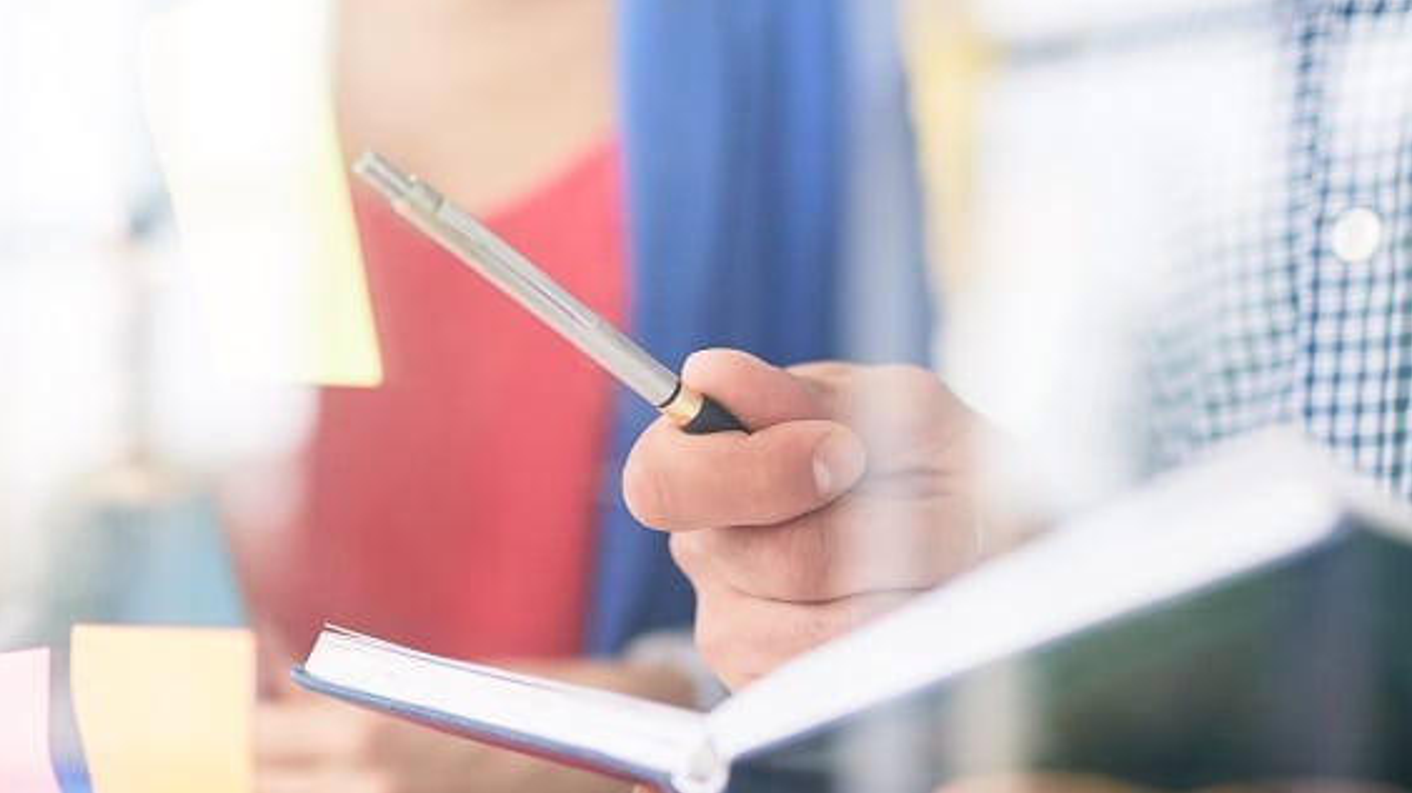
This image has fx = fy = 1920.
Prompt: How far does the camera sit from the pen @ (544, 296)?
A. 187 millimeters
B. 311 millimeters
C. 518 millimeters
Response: B

